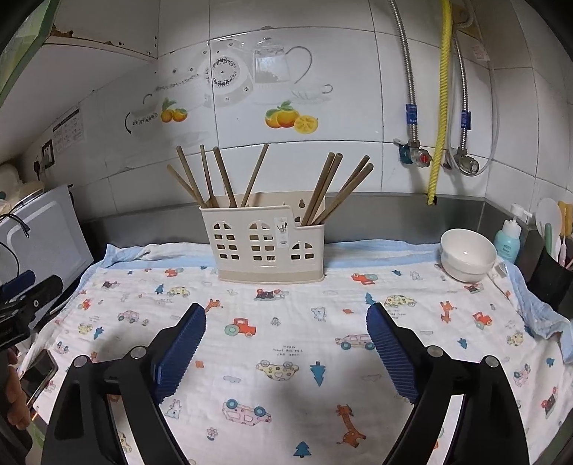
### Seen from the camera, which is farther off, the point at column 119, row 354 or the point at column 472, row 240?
the point at column 472, row 240

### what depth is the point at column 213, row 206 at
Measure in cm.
38 cm

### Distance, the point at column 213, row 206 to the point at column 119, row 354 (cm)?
29 cm

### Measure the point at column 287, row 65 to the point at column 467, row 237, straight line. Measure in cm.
50 cm

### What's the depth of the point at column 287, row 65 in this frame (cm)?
35 cm

